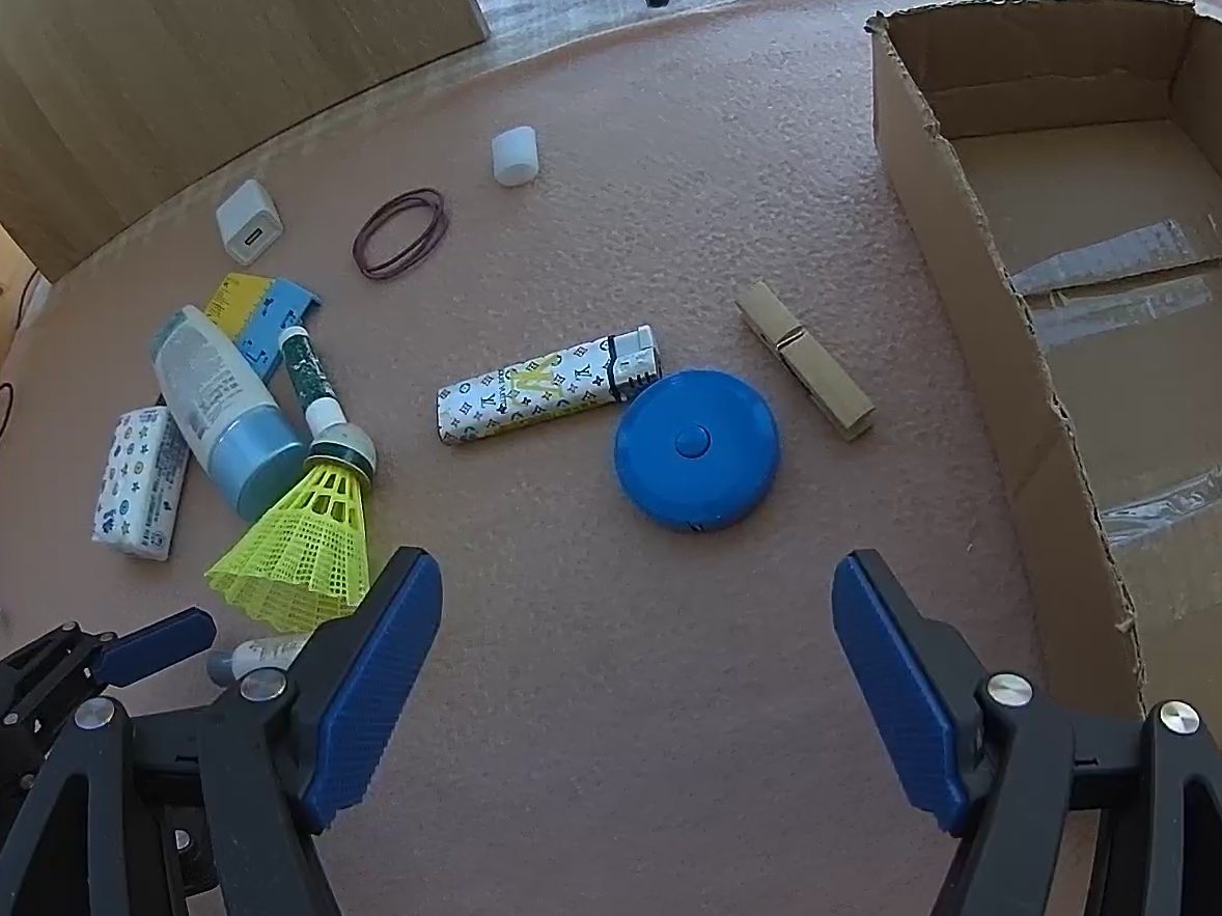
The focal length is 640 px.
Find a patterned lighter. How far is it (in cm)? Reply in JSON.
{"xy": [549, 385], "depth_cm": 21.5}
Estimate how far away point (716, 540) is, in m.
0.187
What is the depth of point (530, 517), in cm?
20.7
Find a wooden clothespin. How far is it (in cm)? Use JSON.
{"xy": [803, 375], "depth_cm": 19.0}
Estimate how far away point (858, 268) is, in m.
0.214
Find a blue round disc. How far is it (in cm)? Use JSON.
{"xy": [696, 437], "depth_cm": 18.9}
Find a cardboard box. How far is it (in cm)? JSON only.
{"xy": [953, 250], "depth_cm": 16.6}
